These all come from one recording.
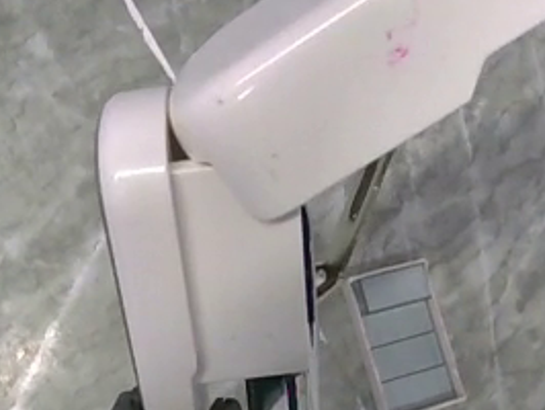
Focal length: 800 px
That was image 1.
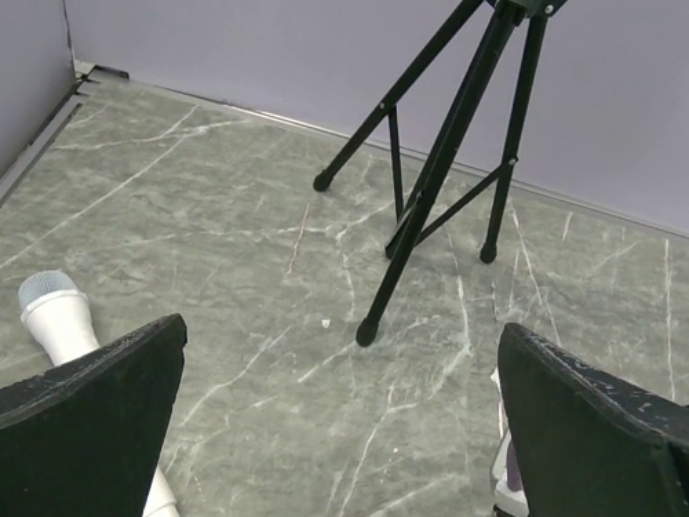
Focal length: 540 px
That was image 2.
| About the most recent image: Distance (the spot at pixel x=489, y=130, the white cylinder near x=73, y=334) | 53 cm |
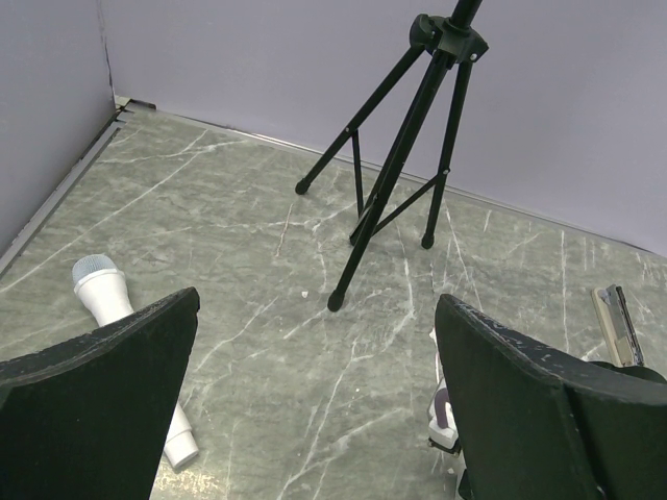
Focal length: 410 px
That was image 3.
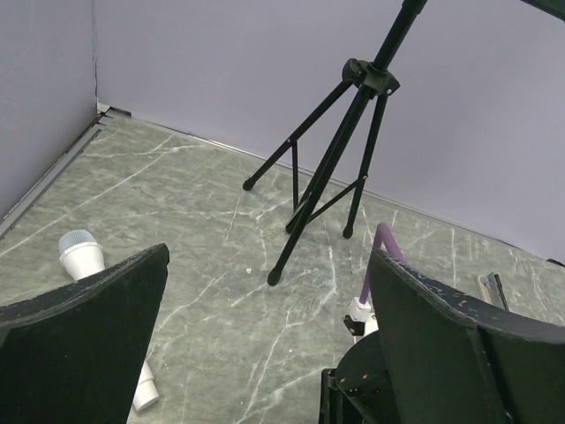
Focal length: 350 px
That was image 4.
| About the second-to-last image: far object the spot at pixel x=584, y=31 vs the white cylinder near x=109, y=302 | the spot at pixel x=584, y=31 |
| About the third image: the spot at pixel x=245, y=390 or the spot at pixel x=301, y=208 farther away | the spot at pixel x=301, y=208 |
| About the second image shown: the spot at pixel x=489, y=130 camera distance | 69 cm |
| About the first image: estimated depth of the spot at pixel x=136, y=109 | 12 cm |
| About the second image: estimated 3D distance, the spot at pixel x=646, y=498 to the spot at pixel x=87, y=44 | 76 cm |
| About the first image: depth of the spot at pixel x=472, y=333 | 30 cm |
